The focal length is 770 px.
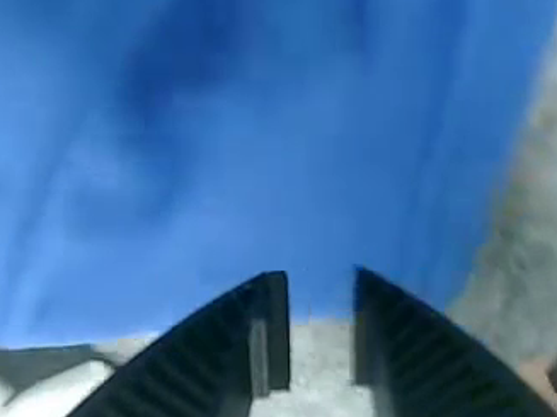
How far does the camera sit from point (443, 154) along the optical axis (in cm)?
17.4

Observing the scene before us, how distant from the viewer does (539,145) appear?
173 millimetres

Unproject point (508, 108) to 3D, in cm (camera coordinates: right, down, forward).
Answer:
(5.1, -2.2, 16.8)

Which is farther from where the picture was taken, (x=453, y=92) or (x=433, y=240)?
(x=433, y=240)

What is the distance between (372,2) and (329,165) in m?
0.039

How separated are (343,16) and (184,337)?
0.075 metres

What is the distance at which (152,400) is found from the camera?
10.2cm

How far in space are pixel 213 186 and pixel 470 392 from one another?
3.52 inches

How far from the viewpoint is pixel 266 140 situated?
0.169 metres

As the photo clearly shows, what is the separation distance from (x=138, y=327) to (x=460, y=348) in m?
0.104

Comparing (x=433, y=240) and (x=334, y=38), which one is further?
(x=433, y=240)

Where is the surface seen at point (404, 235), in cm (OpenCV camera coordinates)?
(3.1, 0.7, 18.6)

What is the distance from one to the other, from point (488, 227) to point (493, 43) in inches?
1.89

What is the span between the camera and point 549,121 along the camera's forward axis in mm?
170

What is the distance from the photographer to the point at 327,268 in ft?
0.622

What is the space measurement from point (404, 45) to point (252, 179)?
1.79 inches

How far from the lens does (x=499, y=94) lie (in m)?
0.166

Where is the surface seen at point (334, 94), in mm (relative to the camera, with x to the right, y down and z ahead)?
(12, -25, 164)

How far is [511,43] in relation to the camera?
159 mm

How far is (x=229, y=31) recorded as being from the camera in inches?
6.10
